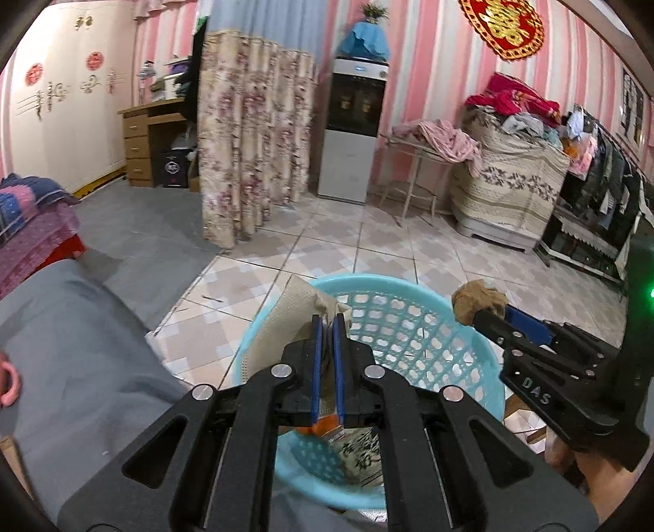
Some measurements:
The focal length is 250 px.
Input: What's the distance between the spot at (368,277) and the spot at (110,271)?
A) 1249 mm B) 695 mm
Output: A) 1249 mm
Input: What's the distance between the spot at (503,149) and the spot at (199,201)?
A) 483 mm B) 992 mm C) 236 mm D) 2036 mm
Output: D) 2036 mm
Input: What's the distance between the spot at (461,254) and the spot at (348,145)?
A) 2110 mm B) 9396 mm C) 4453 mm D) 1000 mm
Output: D) 1000 mm
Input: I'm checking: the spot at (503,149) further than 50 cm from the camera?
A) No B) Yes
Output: B) Yes
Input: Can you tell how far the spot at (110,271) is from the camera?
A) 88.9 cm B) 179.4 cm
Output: A) 88.9 cm
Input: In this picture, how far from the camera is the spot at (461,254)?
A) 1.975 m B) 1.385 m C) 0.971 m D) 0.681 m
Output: B) 1.385 m
